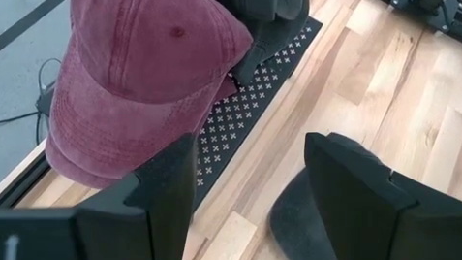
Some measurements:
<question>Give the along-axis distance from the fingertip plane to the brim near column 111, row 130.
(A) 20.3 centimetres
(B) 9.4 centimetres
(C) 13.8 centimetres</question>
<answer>(C)</answer>
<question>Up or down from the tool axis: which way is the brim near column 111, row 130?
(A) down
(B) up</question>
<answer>(A)</answer>
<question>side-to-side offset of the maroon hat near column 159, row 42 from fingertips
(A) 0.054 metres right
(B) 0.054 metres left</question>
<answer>(B)</answer>
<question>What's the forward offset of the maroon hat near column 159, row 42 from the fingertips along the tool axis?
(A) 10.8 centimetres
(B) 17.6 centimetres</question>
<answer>(A)</answer>
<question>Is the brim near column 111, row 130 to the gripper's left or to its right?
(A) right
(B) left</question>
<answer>(B)</answer>
